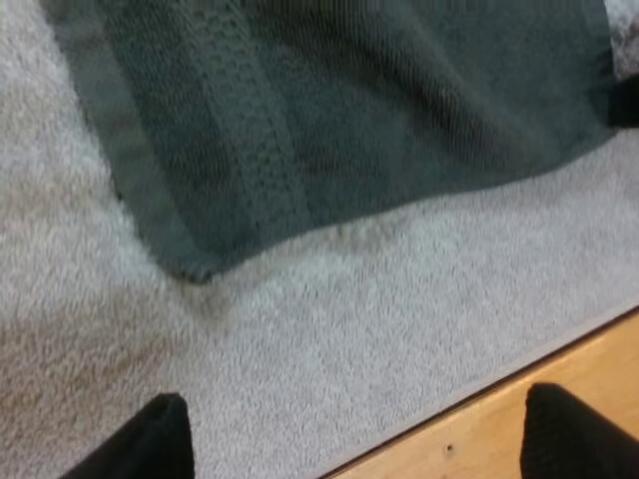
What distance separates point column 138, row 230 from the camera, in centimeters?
Approx. 23.9 centimeters.
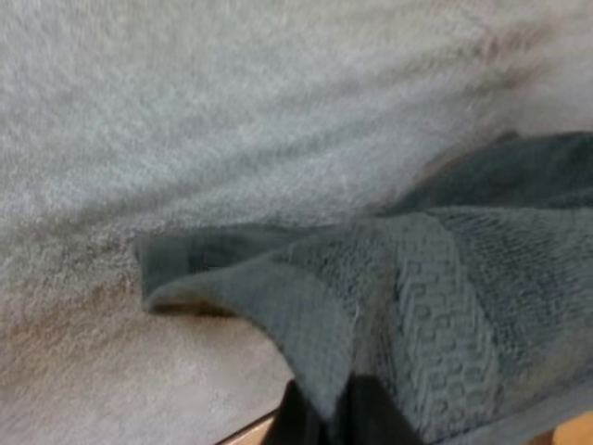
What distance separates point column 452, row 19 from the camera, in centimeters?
Approx. 41.0 centimeters.
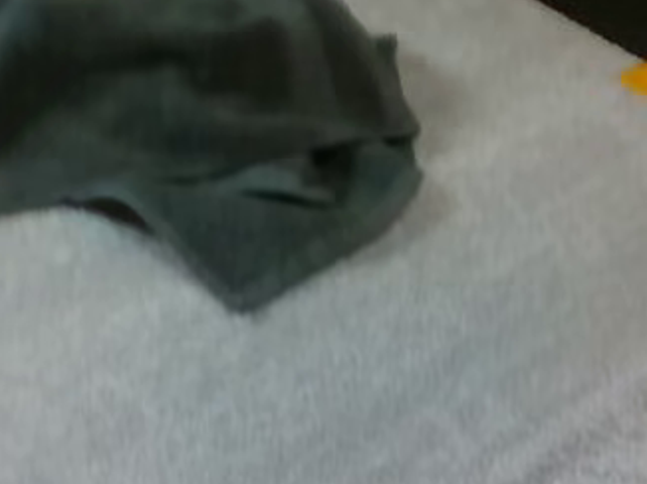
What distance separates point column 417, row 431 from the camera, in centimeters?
Approx. 53.5 centimeters.
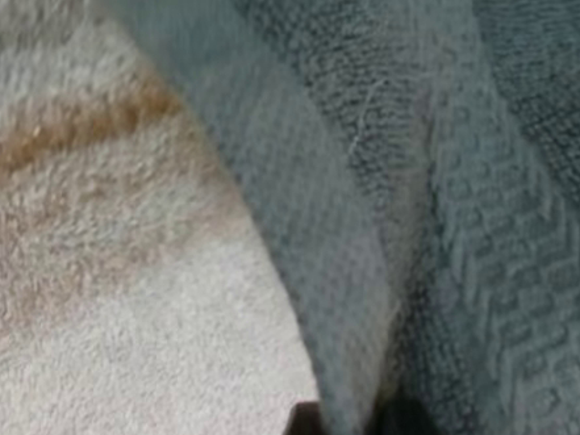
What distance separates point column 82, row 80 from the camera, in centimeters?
Approx. 21.9 centimeters.
